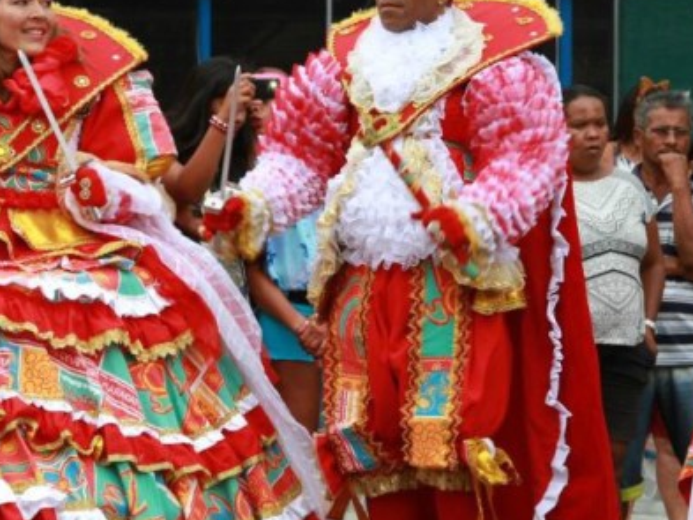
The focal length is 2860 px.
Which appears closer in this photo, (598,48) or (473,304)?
(473,304)

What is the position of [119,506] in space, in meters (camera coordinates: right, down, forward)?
(-0.63, 0.69, 7.93)

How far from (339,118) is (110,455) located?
125cm

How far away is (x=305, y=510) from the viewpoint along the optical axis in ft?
27.8

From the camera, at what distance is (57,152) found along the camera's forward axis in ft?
27.8

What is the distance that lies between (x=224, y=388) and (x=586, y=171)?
8.78 feet

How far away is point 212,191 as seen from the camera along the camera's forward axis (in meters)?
10.6

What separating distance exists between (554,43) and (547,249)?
749 cm

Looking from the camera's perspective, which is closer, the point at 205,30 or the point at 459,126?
the point at 459,126

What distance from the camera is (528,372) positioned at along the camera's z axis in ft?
27.2

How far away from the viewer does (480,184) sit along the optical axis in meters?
8.01

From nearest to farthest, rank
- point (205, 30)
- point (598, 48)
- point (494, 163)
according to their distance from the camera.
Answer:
1. point (494, 163)
2. point (205, 30)
3. point (598, 48)

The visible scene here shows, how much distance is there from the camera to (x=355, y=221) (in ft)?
26.9

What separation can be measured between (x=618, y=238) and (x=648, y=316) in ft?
1.37

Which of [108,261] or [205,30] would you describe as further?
[205,30]

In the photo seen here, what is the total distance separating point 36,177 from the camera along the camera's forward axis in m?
8.43

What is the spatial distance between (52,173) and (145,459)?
98 cm

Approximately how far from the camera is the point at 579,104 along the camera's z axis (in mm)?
10545

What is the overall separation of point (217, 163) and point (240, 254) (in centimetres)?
194

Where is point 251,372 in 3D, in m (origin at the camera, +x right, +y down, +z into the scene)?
(-0.28, 0.34, 8.56)

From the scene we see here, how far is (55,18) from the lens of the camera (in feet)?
28.5

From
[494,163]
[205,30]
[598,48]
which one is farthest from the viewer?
[598,48]

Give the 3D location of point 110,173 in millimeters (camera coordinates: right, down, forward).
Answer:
(-692, -253, 8377)
